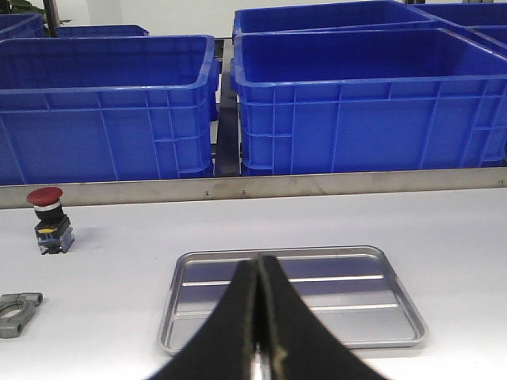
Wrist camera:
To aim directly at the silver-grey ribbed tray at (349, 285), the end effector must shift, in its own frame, down.
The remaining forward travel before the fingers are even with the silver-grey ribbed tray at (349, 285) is 9.9 inches.
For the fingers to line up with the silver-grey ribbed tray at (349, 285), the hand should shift 3.9 inches to the right.
